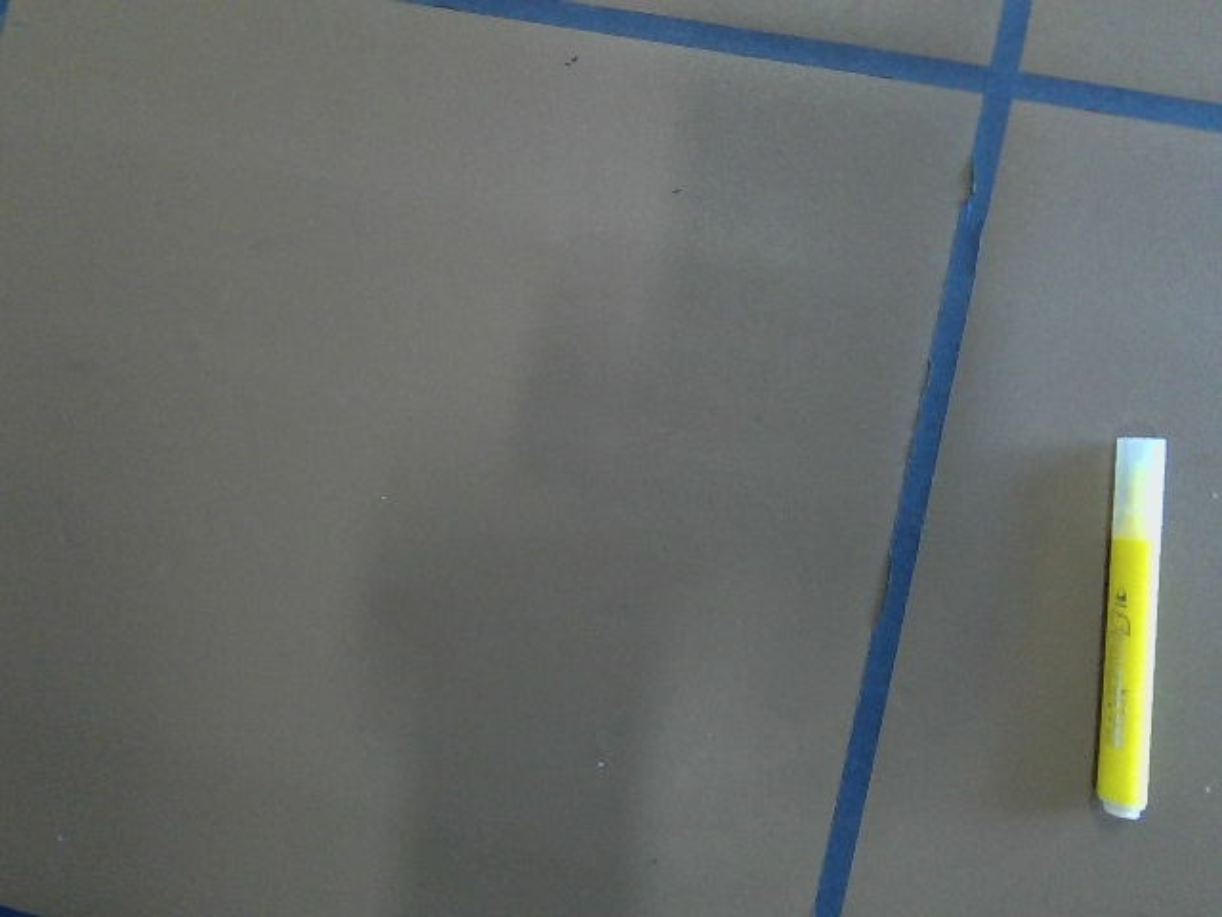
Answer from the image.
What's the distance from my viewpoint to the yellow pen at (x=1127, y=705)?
The yellow pen at (x=1127, y=705) sits about 30.9cm away.
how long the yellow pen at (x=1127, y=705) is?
It's 13.2cm long.
